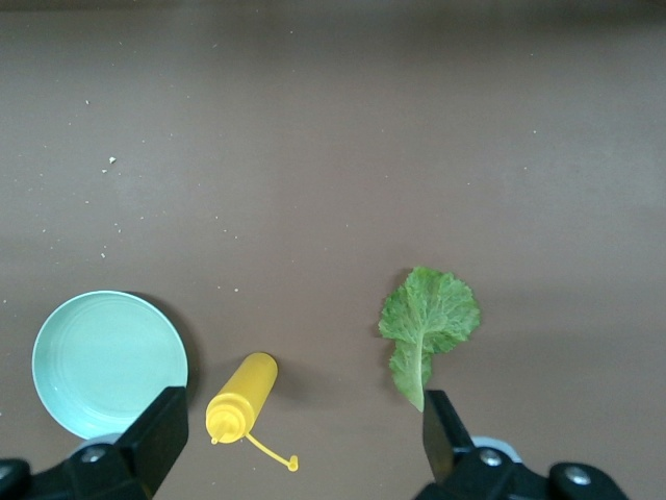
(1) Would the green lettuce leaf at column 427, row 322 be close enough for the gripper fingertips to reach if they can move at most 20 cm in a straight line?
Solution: no
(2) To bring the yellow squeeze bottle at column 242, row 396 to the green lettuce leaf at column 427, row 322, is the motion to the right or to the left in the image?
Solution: right
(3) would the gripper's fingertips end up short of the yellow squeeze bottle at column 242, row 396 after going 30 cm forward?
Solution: no
